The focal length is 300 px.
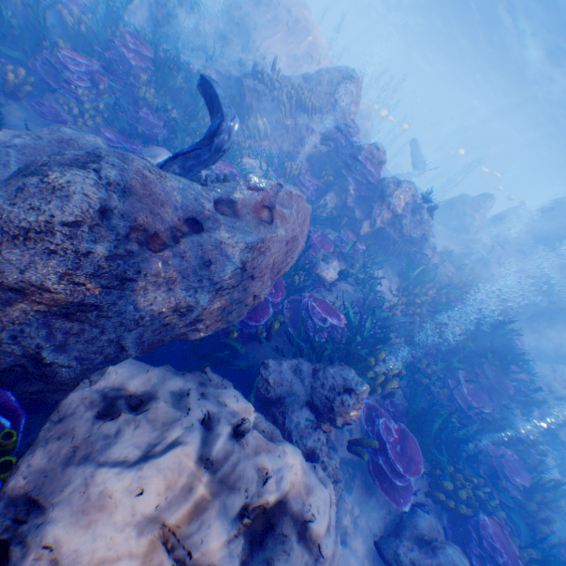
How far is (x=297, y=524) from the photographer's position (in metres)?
2.60

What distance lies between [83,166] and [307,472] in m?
4.00

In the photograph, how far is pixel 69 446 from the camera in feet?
6.59

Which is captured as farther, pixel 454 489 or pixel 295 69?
pixel 295 69

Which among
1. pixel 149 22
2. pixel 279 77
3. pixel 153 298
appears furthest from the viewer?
pixel 149 22

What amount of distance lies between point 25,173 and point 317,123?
388 inches

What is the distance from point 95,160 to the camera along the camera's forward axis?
3.59 metres

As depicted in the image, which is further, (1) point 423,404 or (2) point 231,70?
(2) point 231,70

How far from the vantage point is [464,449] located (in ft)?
25.0

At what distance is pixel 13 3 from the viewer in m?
7.76

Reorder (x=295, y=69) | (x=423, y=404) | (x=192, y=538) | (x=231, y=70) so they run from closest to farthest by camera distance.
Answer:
(x=192, y=538)
(x=423, y=404)
(x=231, y=70)
(x=295, y=69)

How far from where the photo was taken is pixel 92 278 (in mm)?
3206

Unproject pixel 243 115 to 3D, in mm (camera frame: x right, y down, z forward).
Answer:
(-1578, -6672, 11827)

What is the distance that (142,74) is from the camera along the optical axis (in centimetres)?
844

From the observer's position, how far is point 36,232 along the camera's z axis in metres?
2.87

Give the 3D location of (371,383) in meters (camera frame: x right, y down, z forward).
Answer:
(1.88, 2.12, 6.42)

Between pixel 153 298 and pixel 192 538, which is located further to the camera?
pixel 153 298

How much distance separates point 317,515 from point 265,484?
0.68 meters

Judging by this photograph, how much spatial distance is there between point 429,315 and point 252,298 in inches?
281

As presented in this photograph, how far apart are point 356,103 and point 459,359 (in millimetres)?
10704

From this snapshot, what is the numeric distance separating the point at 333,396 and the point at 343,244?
575cm

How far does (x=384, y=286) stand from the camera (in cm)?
1003

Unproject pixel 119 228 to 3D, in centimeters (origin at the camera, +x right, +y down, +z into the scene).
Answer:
(-191, -63, 344)
